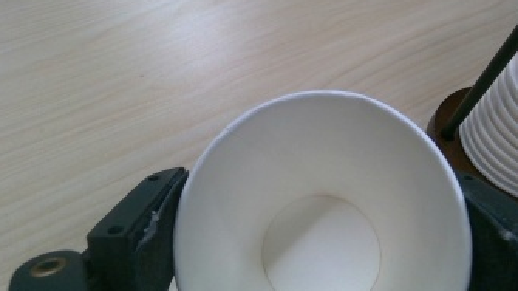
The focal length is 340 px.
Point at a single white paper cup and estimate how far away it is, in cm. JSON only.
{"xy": [320, 229], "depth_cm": 11.2}
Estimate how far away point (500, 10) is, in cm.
29.3
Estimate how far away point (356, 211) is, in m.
0.112
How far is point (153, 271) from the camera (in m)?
0.074
